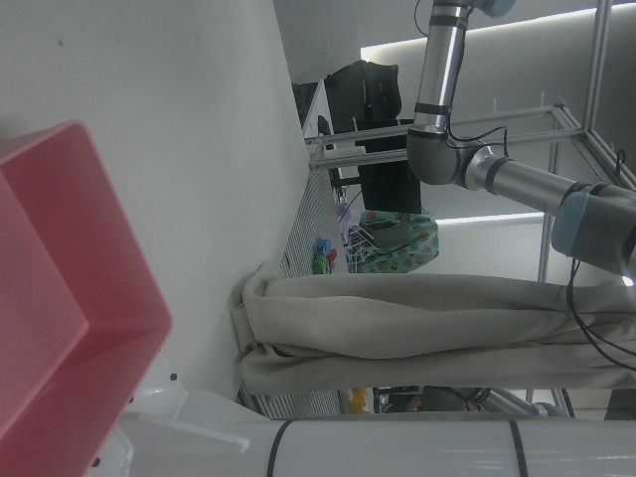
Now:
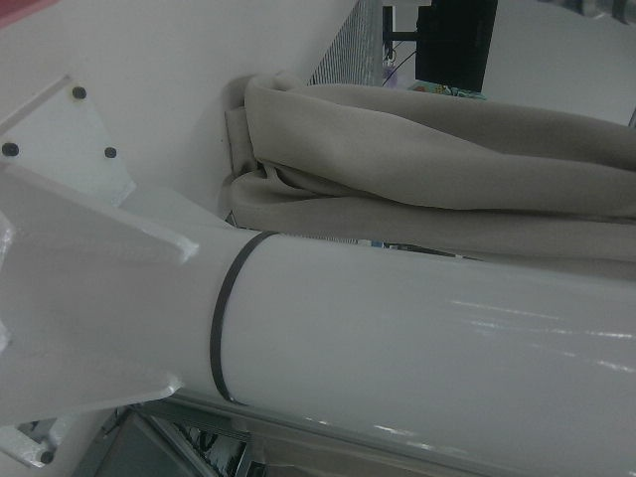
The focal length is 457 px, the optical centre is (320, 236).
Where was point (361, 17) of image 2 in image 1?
[313, 188]
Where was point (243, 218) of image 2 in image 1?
[253, 387]
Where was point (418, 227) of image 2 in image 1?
[382, 373]
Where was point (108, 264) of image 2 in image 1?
[198, 461]
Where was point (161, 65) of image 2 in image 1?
[192, 303]
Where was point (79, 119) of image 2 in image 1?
[156, 363]
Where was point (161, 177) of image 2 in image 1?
[198, 377]
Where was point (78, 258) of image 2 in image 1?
[178, 460]
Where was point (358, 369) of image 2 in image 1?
out of view
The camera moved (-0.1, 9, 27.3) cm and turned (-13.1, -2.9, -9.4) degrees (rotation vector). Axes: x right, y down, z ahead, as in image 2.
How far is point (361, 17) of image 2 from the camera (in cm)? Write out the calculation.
Match in image 1: (313, 188)
Lens distortion: small
With the camera's turn undone = (313, 188) rotated by (13.1, 2.9, 9.4) degrees = (354, 80)
Disparity in y = 80 - 17 = 63 px
Pixels from centre = 80 - 236 = -156 px
Depth = (focal length × move down - pixels from centre × move ahead) / disparity = (457 × 9 - (-156) × 27.3) / 63 = (4113 - (-4258.8)) / 63 = 8371.8 / 63 = 132.9 cm
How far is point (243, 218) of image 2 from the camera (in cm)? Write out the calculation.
Match in image 1: (253, 387)
Lens distortion: small
With the camera's turn undone = (253, 387) rotated by (13.1, 2.9, 9.4) degrees = (265, 267)
Disparity in y = 267 - 218 = 49 px
Pixels from centre = 267 - 236 = 31 px
Depth = (focal length × move down - pixels from centre × move ahead) / disparity = (457 × 9 - 31 × 27.3) / 49 = (4113 - 846.3) / 49 = 3266.7 / 49 = 66.7 cm
